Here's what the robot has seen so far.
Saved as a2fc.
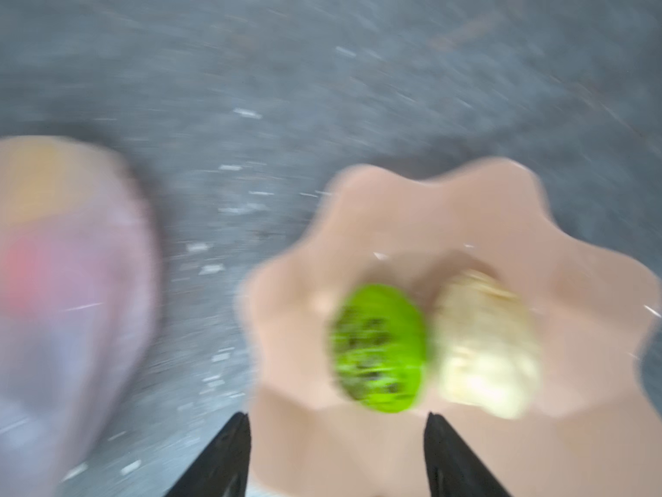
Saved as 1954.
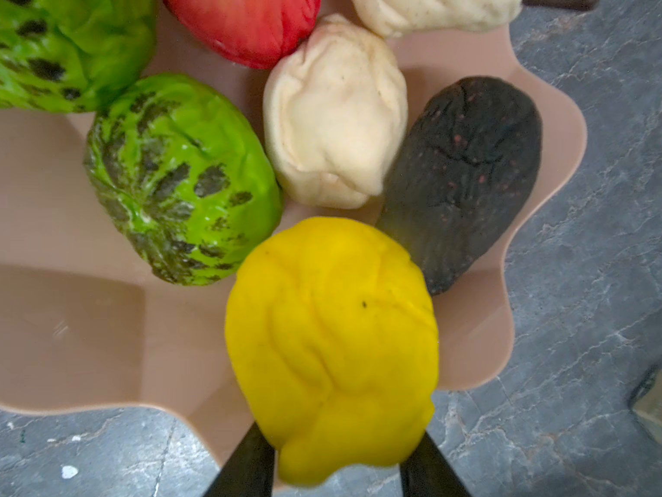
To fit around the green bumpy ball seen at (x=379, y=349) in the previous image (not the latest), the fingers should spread 6.0 cm.
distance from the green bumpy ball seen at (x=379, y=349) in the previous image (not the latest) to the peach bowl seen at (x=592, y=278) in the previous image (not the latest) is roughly 14.2 cm
